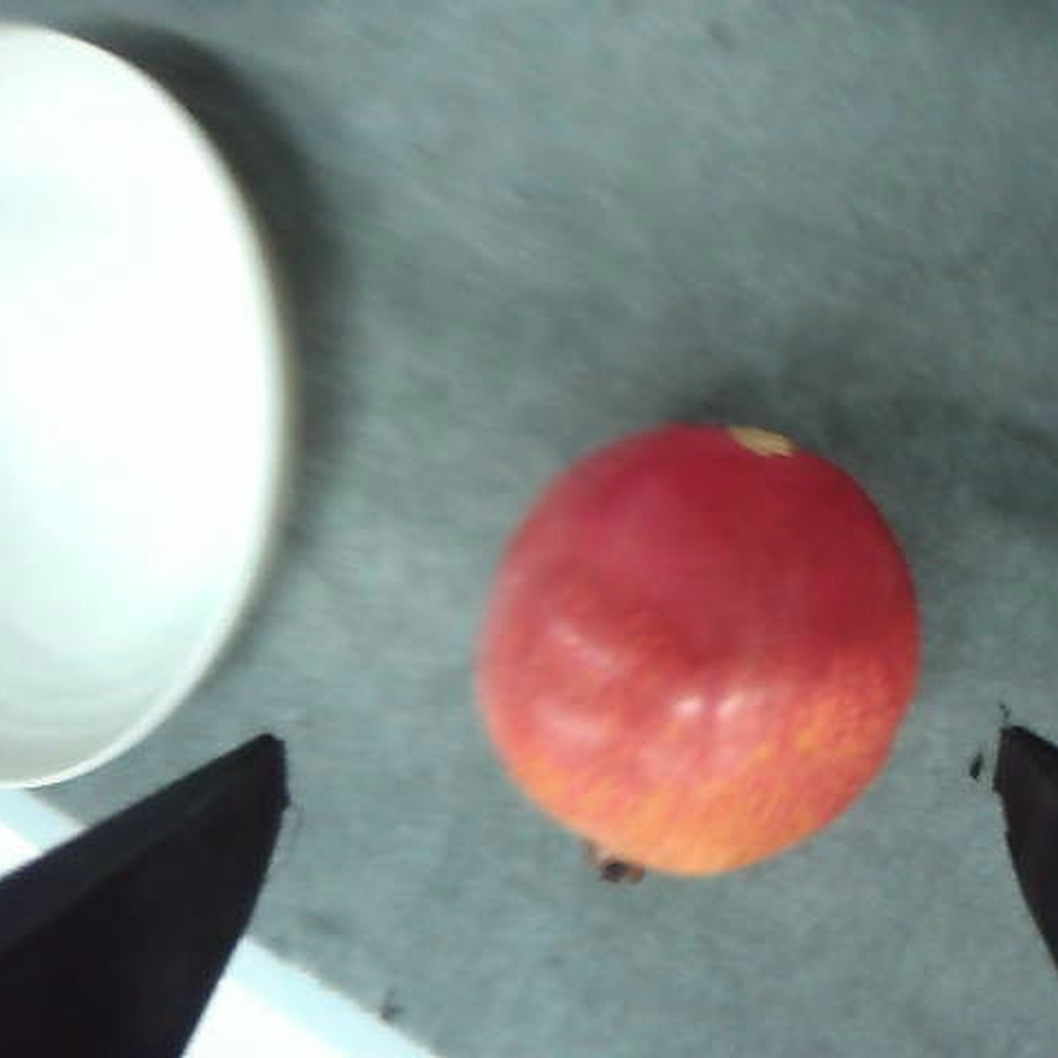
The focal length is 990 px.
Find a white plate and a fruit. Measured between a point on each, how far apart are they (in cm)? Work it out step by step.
White plate: pixel (106, 358), depth ≈ 27.3 cm
Fruit: pixel (699, 655), depth ≈ 14.7 cm
Difference across the image ≈ 16.8 cm
Depth difference = 27.3 - 14.7 = 12.6 cm
Straight-line distance = √(difference across the image² + depth difference²) = √(16.8² + 12.6²) = 21.0 cm
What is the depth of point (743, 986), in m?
0.23
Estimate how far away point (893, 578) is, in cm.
16.7
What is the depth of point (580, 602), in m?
0.16
